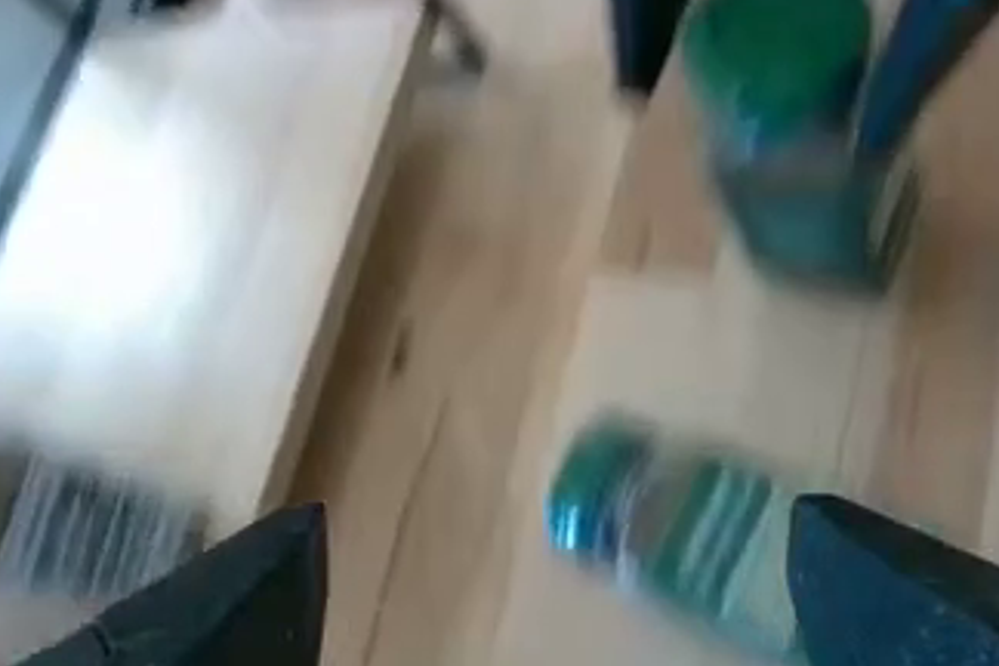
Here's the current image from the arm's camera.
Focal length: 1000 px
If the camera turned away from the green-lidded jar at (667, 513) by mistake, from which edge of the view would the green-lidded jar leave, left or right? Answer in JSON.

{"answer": "right"}

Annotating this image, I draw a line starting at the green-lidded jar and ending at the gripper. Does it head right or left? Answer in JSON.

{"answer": "left"}

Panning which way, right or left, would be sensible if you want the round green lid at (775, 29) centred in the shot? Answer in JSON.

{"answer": "right"}

